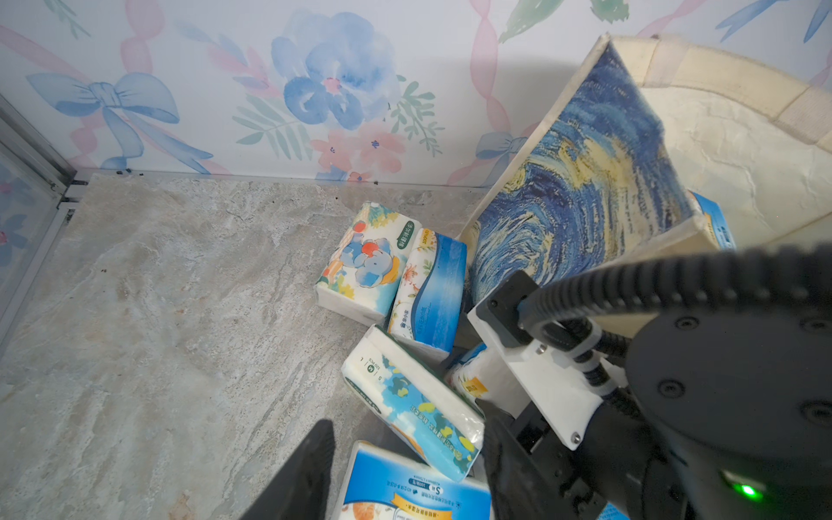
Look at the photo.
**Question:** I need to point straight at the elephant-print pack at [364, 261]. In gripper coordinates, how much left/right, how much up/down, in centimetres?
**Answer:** Go 5.5 centimetres to the left and 6.9 centimetres down.

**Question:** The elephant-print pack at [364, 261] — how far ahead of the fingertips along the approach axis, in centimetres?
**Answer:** Close to 25.5 centimetres.

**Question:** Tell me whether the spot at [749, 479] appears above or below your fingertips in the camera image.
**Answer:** The spot at [749, 479] appears below the fingertips in the camera image.

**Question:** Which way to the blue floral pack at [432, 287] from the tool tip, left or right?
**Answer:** The answer is right.

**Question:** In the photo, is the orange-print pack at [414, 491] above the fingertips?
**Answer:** No.

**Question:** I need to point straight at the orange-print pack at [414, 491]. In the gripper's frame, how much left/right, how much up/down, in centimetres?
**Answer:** The sideways and vertical offset from the gripper's axis to the orange-print pack at [414, 491] is 0.3 centimetres to the right and 19.0 centimetres down.

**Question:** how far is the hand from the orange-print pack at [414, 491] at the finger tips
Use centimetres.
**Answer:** roughly 20.6 centimetres

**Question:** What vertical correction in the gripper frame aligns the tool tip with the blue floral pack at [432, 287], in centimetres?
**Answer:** In the tool frame, the vertical correction needed to align with the blue floral pack at [432, 287] is 8.0 centimetres down.

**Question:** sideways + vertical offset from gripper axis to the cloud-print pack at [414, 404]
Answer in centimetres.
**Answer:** To line the gripper up with the cloud-print pack at [414, 404] in its own frame, it should move 0.4 centimetres to the right and 13.7 centimetres down.

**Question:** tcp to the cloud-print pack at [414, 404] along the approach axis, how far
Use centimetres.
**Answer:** Something like 12.0 centimetres.

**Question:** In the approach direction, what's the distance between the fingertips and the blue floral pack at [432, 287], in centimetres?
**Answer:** Something like 21.6 centimetres.

